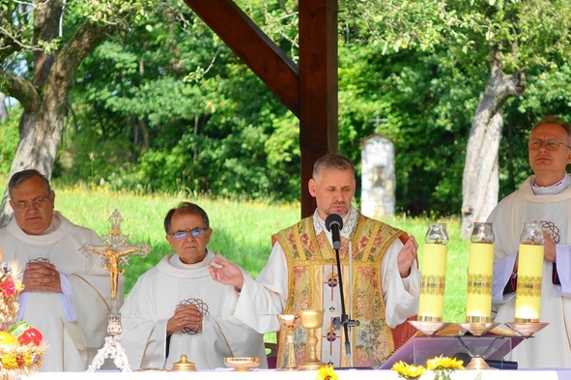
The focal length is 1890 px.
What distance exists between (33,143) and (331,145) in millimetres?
16772

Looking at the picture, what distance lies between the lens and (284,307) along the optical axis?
8995mm

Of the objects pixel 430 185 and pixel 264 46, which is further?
pixel 430 185

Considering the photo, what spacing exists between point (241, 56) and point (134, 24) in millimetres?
17046

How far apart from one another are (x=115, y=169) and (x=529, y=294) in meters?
25.4

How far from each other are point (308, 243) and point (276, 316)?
136cm

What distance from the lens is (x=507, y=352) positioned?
6.93 meters

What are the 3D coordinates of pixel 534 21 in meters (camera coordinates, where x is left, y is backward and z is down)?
(-3.79, -28.80, -2.56)

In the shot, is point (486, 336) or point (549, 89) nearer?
point (486, 336)

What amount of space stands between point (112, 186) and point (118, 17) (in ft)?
14.6

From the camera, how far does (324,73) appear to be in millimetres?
10509

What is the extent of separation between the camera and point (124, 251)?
755 centimetres

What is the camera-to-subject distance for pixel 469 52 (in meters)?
29.7

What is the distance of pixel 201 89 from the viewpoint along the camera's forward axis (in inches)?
1273

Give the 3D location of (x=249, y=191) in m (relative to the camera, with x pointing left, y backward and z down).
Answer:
(0.59, -31.37, 0.03)

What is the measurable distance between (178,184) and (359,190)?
301 centimetres

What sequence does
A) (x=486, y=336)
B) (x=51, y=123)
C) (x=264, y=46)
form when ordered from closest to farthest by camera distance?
1. (x=486, y=336)
2. (x=264, y=46)
3. (x=51, y=123)

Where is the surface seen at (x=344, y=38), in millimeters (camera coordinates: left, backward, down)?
(-950, -30528, -2445)

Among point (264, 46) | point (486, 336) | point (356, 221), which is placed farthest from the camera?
point (264, 46)

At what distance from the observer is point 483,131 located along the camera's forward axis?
96.7 feet

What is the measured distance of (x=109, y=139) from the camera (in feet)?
107

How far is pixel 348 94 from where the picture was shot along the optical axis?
31.4 metres
